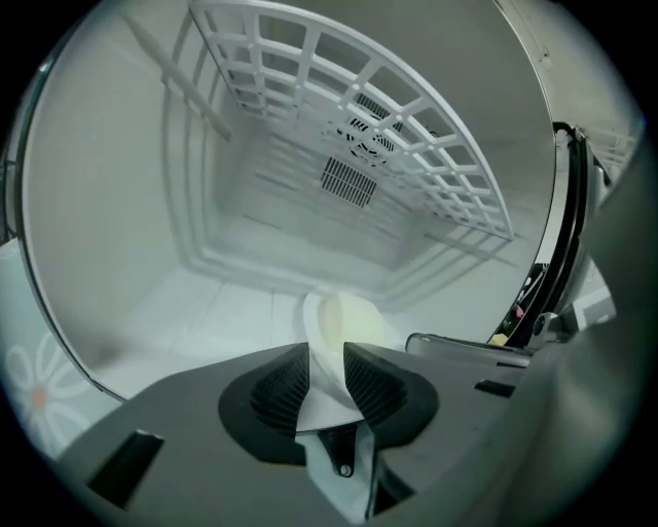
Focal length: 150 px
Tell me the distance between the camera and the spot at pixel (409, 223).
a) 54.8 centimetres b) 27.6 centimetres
b)
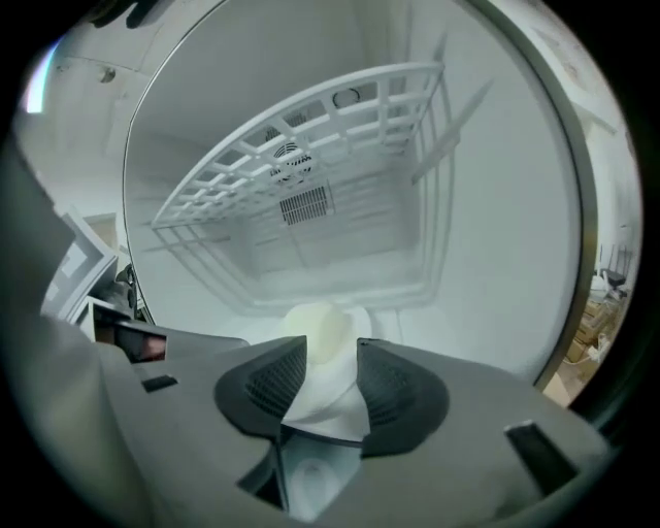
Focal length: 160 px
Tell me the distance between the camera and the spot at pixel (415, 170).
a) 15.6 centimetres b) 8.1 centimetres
a)
